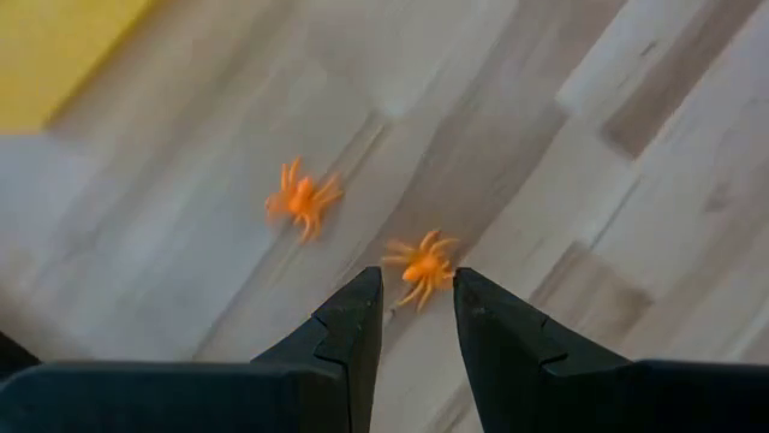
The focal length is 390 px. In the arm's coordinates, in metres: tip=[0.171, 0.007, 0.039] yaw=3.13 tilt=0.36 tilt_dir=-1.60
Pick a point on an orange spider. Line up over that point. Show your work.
Orange spider: at (300, 200)
Spot straight below the gripper: (411, 266)
Gap right in the image ≈ -0.045 m
Gap up in the image ≈ 0.027 m
Image right, in the arm's axes = (cos(yaw), sin(yaw)) = (cos(3.13), sin(3.13)) = (-1.000, 0.012)
Image up, in the arm's axes = (-sin(yaw), cos(yaw)) = (-0.012, -1.000)
Move = gap right × image right + gap up × image up = -0.045 × (-1.000, 0.012) + 0.027 × (-0.012, -1.000) = (0.045, -0.028) m
Target = tip + move = (0.171, 0.007) + (0.045, -0.028) = (0.216, -0.021) m
Length of the move = √(0.045² + (-0.028)²) = 0.053 m
Already lined up (within 0.02 m)? 0.053 ≥ 0.02, so no
